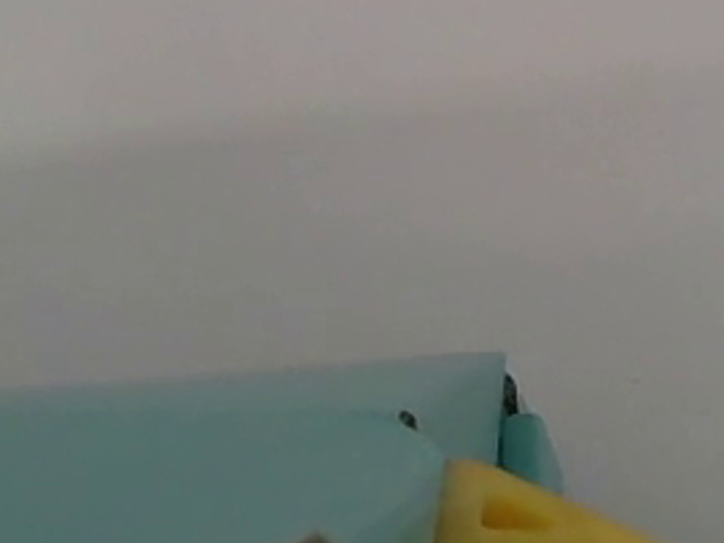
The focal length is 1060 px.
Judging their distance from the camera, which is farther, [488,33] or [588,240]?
[488,33]

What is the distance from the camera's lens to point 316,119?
0.261 m

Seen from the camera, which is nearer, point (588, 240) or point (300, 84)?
point (588, 240)

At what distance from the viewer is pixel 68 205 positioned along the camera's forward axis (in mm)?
266

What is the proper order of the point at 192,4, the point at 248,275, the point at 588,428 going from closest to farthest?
the point at 588,428 < the point at 248,275 < the point at 192,4

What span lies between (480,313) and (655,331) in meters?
0.037

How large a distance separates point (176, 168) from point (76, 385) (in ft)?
0.193

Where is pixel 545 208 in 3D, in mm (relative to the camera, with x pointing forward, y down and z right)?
(235, -14, 41)

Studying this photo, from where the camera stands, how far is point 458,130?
0.820 ft

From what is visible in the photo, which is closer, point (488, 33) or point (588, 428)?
point (588, 428)

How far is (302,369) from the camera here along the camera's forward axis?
0.226m

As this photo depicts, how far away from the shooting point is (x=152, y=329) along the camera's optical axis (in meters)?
0.244

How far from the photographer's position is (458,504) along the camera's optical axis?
86 mm

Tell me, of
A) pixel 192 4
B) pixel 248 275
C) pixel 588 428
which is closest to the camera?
pixel 588 428

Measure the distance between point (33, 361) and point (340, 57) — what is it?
10.4 cm

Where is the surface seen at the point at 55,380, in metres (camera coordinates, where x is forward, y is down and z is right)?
(0.244, 0.024, -0.069)

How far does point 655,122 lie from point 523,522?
0.570 feet

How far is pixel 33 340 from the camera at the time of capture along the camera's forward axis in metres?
0.250

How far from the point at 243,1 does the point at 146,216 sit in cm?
6.9

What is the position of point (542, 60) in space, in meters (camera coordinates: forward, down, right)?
(0.254, -0.052, 0.044)

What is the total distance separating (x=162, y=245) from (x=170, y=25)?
0.230 feet

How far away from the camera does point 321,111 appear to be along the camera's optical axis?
26.2 centimetres

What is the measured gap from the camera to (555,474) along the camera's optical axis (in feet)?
0.679
